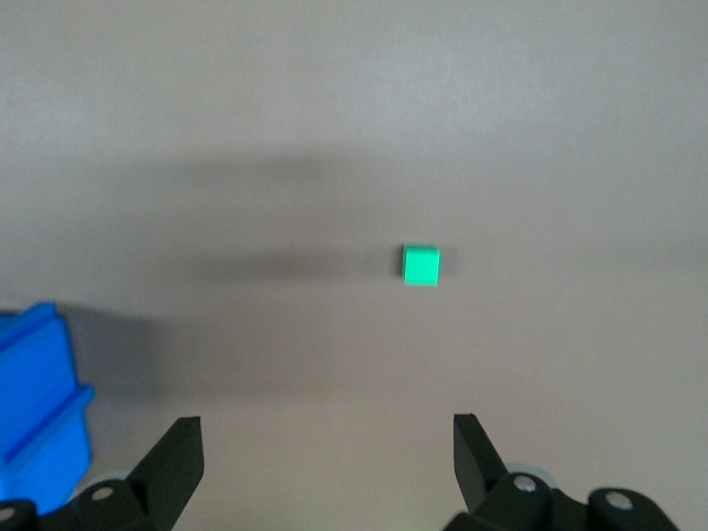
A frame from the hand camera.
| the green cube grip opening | 37 mm |
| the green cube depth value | 455 mm |
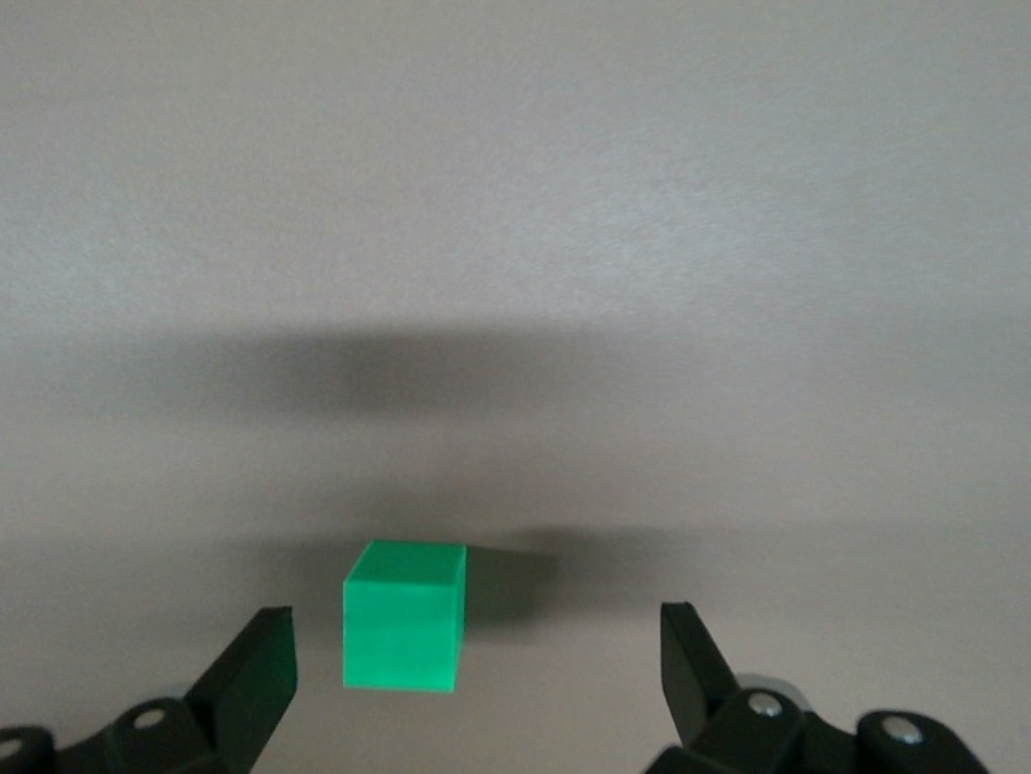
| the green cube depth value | 191 mm |
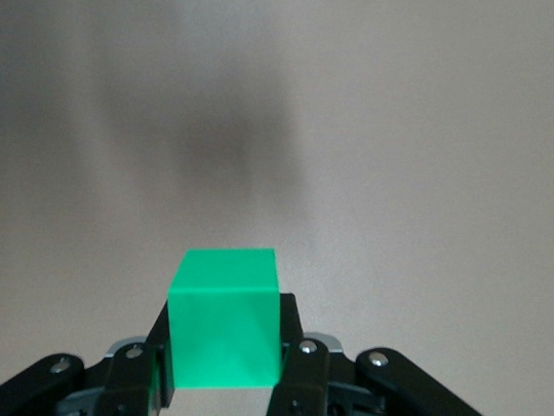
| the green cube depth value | 125 mm |
